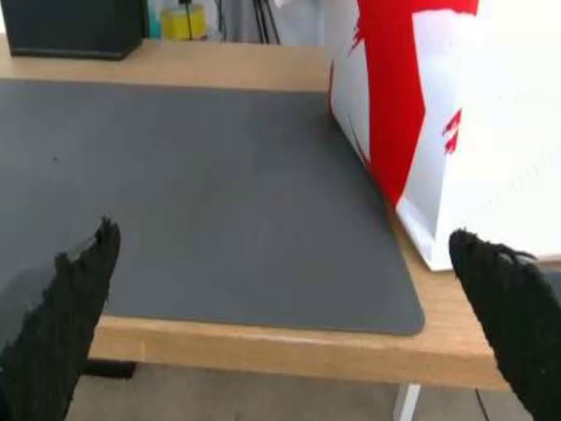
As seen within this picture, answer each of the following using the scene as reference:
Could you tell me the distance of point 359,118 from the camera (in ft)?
1.208

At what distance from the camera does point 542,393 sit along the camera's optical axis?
95mm

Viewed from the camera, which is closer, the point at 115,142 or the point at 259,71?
the point at 115,142

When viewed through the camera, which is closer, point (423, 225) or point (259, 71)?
point (423, 225)

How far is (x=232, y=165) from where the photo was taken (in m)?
0.436

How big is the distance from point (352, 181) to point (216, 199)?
140mm

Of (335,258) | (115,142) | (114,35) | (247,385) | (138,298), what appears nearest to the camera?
(138,298)

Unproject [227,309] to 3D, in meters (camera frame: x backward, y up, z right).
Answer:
(-0.282, -0.052, -0.037)

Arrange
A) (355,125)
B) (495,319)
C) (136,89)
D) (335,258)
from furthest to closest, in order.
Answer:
(136,89)
(355,125)
(335,258)
(495,319)

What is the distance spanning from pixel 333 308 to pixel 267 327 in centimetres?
5.0

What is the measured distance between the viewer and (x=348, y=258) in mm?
331

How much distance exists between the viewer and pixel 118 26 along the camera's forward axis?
0.679 metres

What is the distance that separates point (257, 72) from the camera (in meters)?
0.692

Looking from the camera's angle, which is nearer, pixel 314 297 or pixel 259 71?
pixel 314 297

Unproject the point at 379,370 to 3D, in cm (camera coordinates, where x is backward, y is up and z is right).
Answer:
(-28.5, -8.4, 6.9)

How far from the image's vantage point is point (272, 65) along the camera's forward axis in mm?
723

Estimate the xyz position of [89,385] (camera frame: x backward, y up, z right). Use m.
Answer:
(-1.199, -0.407, -0.589)

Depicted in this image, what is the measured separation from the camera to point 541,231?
0.314 meters

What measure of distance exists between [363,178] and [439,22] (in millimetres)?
172

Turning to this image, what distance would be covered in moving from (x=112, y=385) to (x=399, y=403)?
2.838 ft

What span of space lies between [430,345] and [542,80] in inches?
5.79

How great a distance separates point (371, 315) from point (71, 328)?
0.230 m

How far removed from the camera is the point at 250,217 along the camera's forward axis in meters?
0.366
